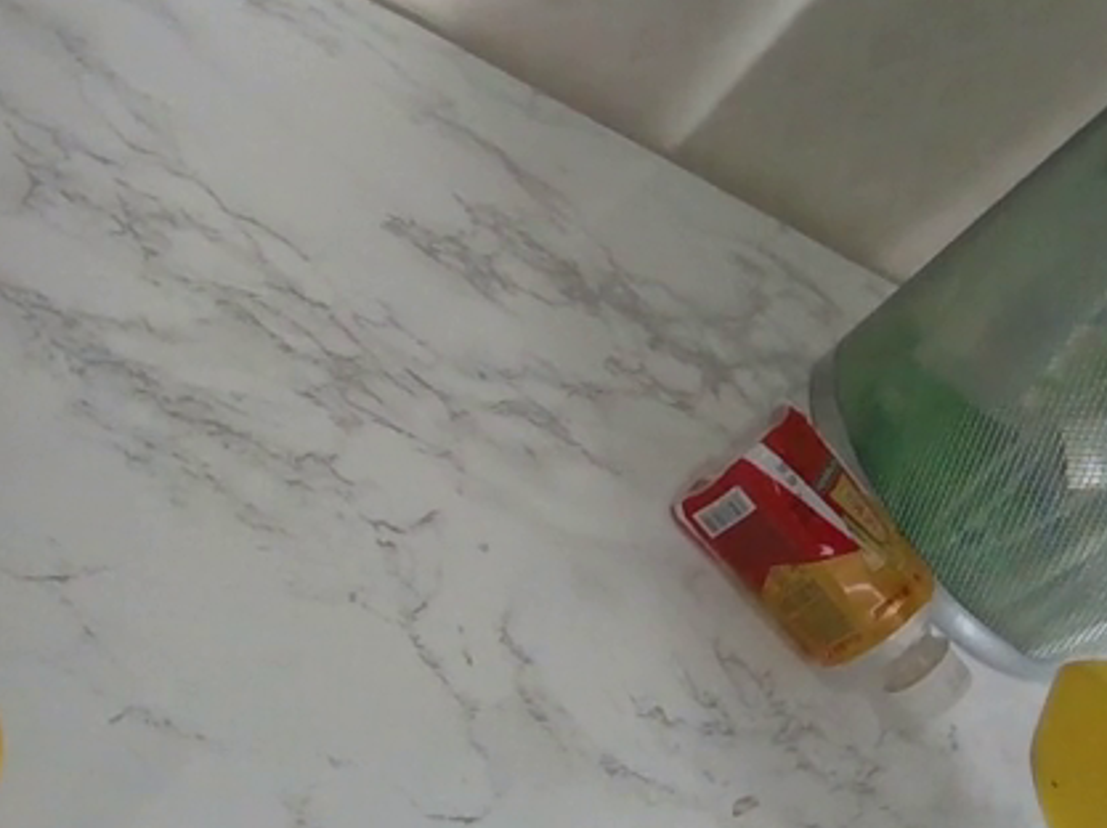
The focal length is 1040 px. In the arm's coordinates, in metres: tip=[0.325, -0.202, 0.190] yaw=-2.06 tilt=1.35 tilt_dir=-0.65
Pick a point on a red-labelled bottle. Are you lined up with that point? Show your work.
Red-labelled bottle: pixel (805, 542)
Where the gripper would land if lowered vertically: below the picture
Error right in the picture: about 0.225 m
Error up in the picture: about 0.191 m
Picture right, in the arm's axes = (cos(yaw), sin(yaw)) = (cos(-2.06), sin(-2.06)) = (-0.470, -0.883)
Picture up, in the arm's axes = (-sin(yaw), cos(yaw)) = (0.883, -0.470)
Move = error right * picture right + error up * picture up = 0.225 * (-0.470, -0.883) + 0.191 * (0.883, -0.470) = (0.063, -0.288) m
Goal = tip + move = (0.325, -0.202) + (0.063, -0.288) = (0.388, -0.490) m
Length of the move = sqrt(0.063^2 + (-0.288)^2) = 0.295 m
Lined up (within 0.02 m)? 0.295 >= 0.02, so no
